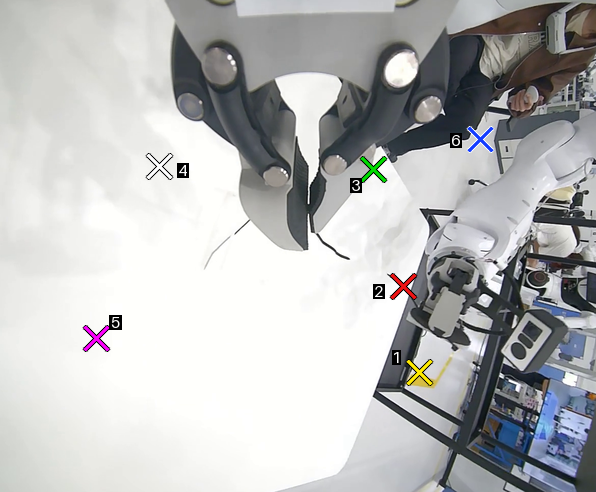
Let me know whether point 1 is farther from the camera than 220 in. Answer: No
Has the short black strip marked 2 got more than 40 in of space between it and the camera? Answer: No
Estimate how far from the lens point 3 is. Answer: 16.7 in
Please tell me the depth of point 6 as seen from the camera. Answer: 82.5 in
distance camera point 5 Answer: 8.0 in
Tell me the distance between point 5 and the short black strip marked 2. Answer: 21.3 in
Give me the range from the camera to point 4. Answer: 8.7 in
